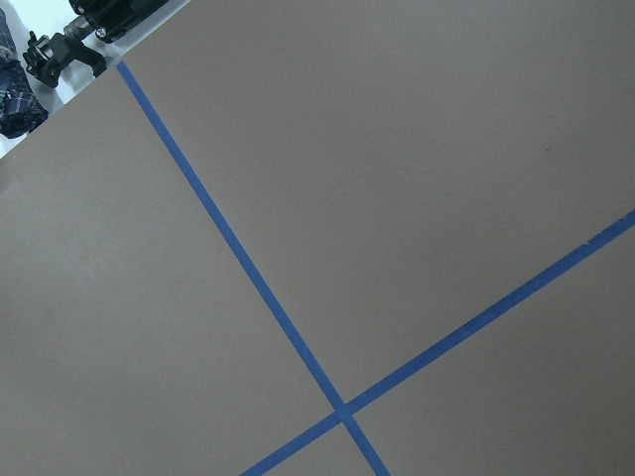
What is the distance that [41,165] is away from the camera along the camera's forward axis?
0.472 m

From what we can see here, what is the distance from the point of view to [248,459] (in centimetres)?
39.8

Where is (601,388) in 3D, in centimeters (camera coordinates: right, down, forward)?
(21.4, 11.1, 34.7)

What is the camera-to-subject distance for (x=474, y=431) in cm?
36.2

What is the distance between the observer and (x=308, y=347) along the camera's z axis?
1.301ft

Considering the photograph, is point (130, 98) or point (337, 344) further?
point (130, 98)

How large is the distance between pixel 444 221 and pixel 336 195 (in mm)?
94

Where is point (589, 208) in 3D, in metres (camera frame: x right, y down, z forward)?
(0.213, -0.025, 0.361)

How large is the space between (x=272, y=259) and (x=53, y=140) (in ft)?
0.876

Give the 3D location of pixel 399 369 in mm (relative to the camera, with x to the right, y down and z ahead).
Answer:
(67, 106, 379)

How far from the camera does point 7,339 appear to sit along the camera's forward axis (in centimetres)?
46.0

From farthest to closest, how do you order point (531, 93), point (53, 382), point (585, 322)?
point (53, 382) → point (531, 93) → point (585, 322)

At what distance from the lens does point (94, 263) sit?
44.8 centimetres

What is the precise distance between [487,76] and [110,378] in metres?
0.432

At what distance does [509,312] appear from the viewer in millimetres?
366

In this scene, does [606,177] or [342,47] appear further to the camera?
[342,47]

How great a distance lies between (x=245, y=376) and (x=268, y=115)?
236 millimetres

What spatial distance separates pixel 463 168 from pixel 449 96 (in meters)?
0.063

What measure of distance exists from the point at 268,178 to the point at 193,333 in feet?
0.515

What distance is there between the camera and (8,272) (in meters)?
0.467

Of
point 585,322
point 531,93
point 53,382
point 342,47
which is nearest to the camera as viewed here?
point 585,322

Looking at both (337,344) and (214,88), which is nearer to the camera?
(337,344)

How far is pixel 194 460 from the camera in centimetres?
40.8
